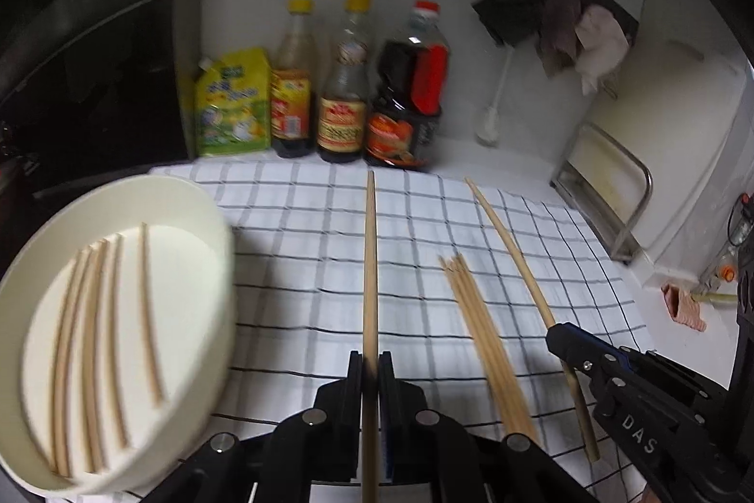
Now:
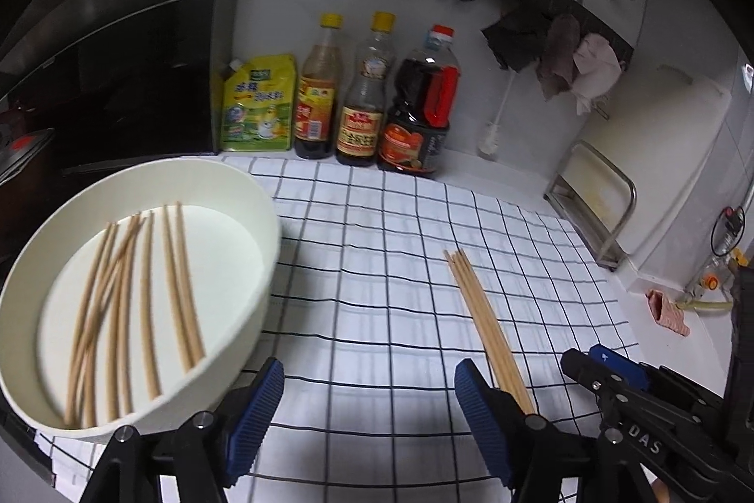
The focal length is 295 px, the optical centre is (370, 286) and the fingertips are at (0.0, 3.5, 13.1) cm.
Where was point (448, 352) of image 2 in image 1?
[443, 384]
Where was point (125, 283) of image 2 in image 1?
[94, 318]
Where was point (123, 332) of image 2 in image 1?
[92, 374]
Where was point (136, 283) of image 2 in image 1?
[103, 318]
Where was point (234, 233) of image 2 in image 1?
[198, 254]
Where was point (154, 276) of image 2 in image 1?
[120, 308]
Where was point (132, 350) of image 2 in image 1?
[101, 395]
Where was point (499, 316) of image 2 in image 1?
[503, 333]
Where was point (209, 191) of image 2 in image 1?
[170, 211]
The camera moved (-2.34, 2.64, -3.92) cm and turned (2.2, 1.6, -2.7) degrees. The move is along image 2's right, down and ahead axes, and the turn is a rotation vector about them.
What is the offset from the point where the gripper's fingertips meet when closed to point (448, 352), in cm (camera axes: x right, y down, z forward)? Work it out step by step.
Same point in image 1: (443, 384)
Lens distortion: small
Without the rotation = (443, 384) rotated by (-2.2, -1.6, 2.7) degrees = (430, 399)
Disparity in y = 399 − 352 = 47 px
Pixels from centre = 399 − 286 = 113 px
Depth = (focal length × move down − pixels from centre × move ahead) ÷ disparity = (295 × 2.64 − 113 × (-3.92)) ÷ 47 = (778.8 − (-442.96)) ÷ 47 = 1221.76 ÷ 47 = 26.0 cm
Right of the camera ≈ 7.2 cm
Down from the camera ≈ 6.1 cm
From the fingertips = (right, down, depth) − fingertips = (7.2, 6.1, 26.0) − (0.0, 3.5, 13.1) = (7.2, 2.6, 12.9) cm
Between the fingers? no
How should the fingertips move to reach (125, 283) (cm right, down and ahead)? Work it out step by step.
Same point in image 1: (94, 318)
Lens distortion: too large to triangulate
Depth ≈ 19.8 cm
Right of the camera ≈ -22.1 cm
Down from the camera ≈ -0.2 cm
From the fingertips = (right, down, depth) − fingertips = (-22.1, -0.2, 19.8) − (0.0, 3.5, 13.1) = (-22.1, -3.7, 6.7) cm
Between the fingers? no
